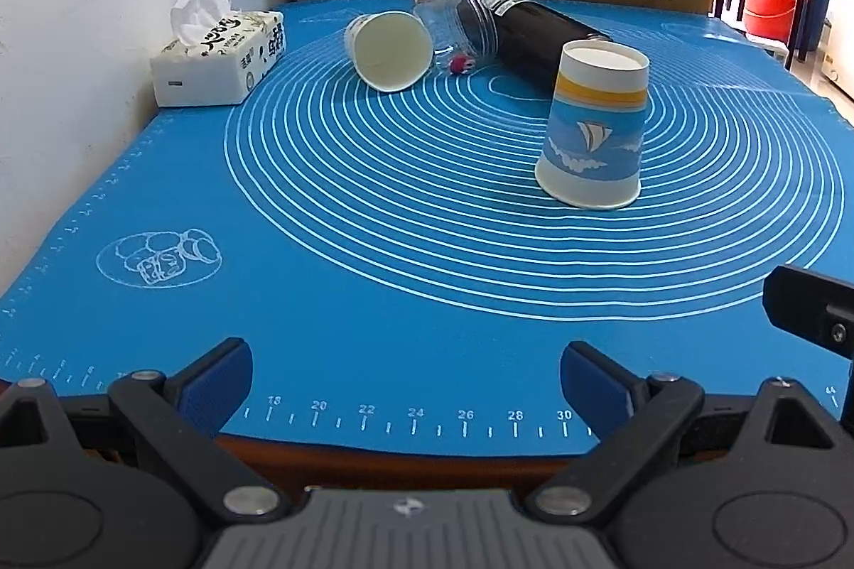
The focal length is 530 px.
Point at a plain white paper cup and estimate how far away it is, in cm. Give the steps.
Pixel: (390, 48)
Edge pixels: (351, 59), (431, 43)
Span in pixels = sqrt((431 - 351)**2 + (59 - 43)**2) = 82 px
Real span ~ 6.9 cm
Distance = focal length * real span / span in pixels = 530 * 6.9 / 82 = 44.6 cm
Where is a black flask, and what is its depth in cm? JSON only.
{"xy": [534, 34], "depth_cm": 41.0}
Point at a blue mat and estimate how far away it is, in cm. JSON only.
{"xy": [339, 268], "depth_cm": 27.0}
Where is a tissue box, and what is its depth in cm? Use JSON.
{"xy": [222, 62], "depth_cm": 41.5}
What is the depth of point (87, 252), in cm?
28.6
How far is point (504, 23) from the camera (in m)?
0.441
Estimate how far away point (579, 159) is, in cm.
29.1
